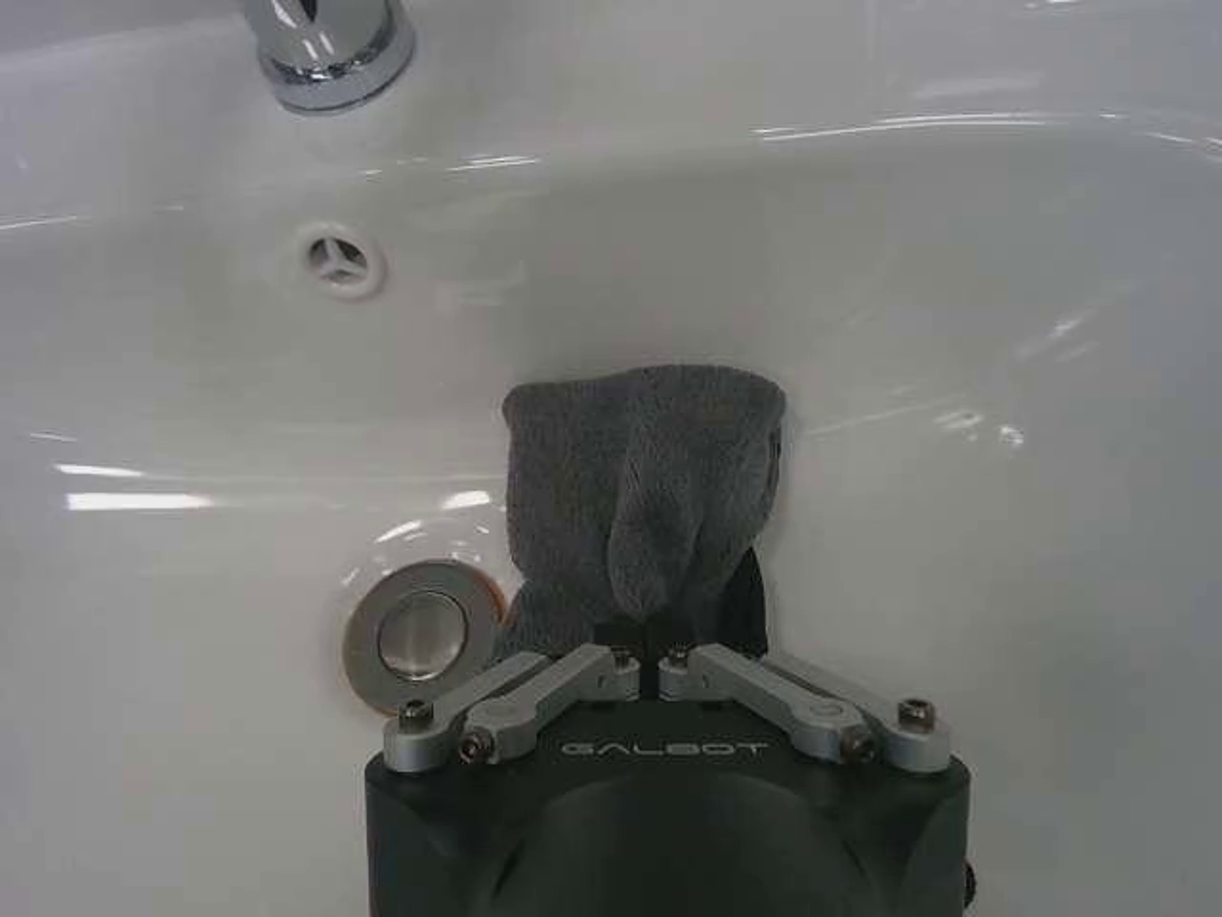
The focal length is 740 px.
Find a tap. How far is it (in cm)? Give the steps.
Location: (329, 42)
Endpoints: (258, 57), (411, 57)
Size in pixels = 411 − 258 = 153 px
Physical size ≈ 4.4 cm
Depth = focal length × physical size ÷ size in pixels = 740 × 4.4 ÷ 153 = 21.3 cm
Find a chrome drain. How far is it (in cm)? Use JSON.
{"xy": [417, 637], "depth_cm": 26.4}
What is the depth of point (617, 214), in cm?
20.4
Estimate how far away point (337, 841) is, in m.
0.246
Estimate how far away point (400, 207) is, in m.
0.207
